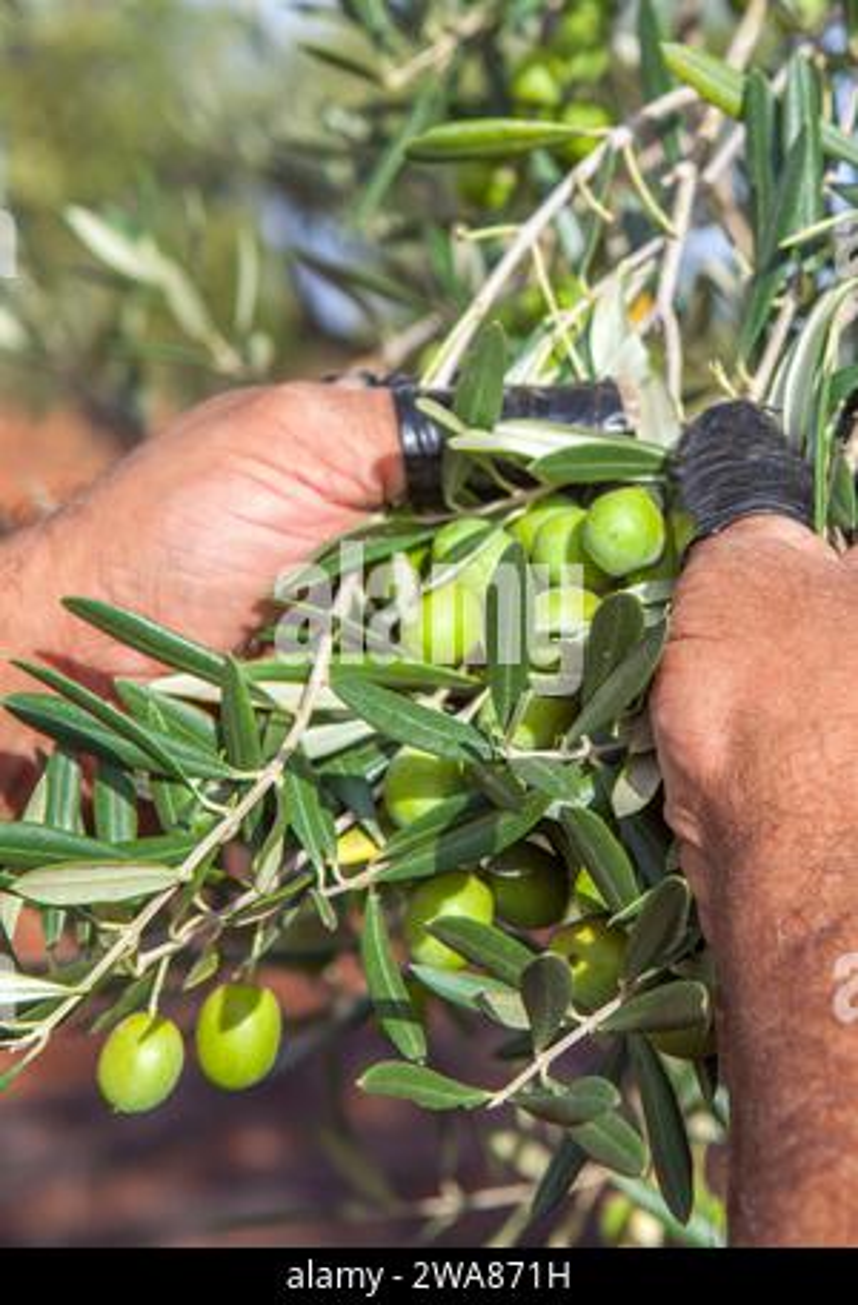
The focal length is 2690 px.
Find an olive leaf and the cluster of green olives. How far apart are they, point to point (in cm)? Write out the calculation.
Olive leaf: at (507, 633), depth ≈ 63.4 cm
Cluster of green olives: at (539, 722), depth ≈ 65.9 cm
Gap across the image ≈ 2.3 cm
Depth gap = 65.9 − 63.4 = 2.5 cm
Total distance = √(gap across the image² + depth gap²) = √(2.3² + 2.5²) = 3.4 cm
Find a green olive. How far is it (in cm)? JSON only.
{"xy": [238, 1034], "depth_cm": 67.3}
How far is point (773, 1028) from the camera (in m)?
0.569
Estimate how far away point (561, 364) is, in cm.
75.7
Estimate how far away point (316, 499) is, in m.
0.733
